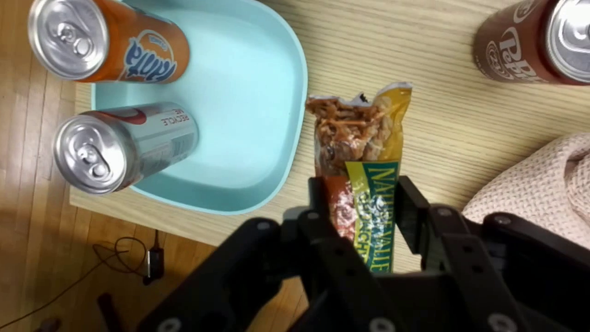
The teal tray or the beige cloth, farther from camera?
the teal tray
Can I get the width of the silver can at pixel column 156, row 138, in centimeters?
roughly 5.4 centimeters
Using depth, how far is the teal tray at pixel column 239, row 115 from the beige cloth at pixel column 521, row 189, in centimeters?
roughly 24.1 centimeters
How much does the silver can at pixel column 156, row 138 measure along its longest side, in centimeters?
roughly 10.9 centimeters
